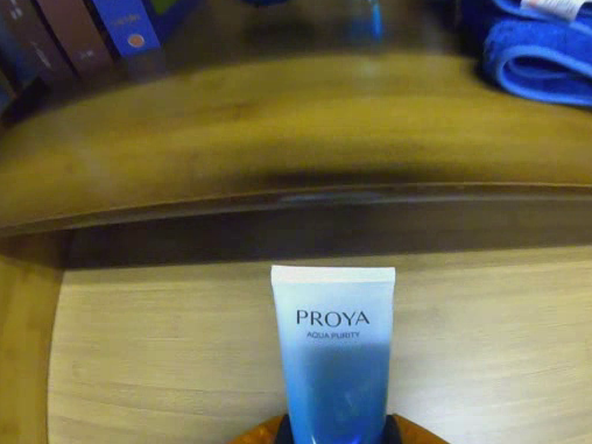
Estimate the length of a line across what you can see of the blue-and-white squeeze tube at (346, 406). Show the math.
Physical size ≈ 3.4 cm
Edge pixels: (286, 406), (387, 407)
Size in the image = √((387 - 286)² + (407 - 406)²) = 101 px
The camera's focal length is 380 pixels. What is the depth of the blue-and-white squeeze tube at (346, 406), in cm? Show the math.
Depth = focal length × physical size / size in the image = 380 × 3.4 / 101 = 12.8 cm
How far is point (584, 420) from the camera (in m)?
0.196
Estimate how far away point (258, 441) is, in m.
0.121
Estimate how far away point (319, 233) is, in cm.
25.6
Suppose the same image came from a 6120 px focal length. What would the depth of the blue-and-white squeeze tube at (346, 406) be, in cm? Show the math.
Depth = focal length × physical size / size in the image = 6120 × 3.4 / 101 = 206.0 cm
